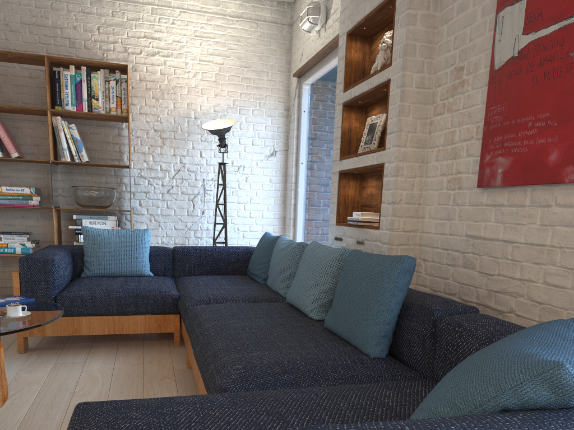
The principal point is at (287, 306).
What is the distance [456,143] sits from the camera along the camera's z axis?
239cm

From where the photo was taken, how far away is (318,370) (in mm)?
1796

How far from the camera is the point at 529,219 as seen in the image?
1.94 m

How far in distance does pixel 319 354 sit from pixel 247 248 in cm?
252

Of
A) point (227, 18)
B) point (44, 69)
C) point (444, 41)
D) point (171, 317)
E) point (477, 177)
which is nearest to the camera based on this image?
point (477, 177)

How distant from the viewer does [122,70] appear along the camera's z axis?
14.5 ft

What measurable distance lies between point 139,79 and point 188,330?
10.4 feet

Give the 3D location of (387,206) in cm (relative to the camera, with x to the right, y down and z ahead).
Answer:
(55, -55, 271)

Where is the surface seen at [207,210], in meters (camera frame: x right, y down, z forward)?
(-0.83, -0.99, 5.09)

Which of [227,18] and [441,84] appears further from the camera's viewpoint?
[227,18]

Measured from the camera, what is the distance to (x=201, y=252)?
416 centimetres

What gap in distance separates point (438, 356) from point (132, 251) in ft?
9.18

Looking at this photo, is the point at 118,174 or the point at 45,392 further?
the point at 118,174

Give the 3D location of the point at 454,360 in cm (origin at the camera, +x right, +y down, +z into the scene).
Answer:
(57, 19, 166)

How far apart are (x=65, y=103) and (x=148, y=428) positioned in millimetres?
3965

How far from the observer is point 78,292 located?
3.25 meters

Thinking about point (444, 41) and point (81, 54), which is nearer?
point (444, 41)

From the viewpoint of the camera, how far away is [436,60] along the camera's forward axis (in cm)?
253

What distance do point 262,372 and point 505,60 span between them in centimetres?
161

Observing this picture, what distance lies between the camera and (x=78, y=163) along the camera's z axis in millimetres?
4327

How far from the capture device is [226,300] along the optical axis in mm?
3103

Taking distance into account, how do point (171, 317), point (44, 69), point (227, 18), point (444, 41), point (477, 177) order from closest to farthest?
point (477, 177)
point (444, 41)
point (171, 317)
point (44, 69)
point (227, 18)

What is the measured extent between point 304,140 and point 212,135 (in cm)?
94
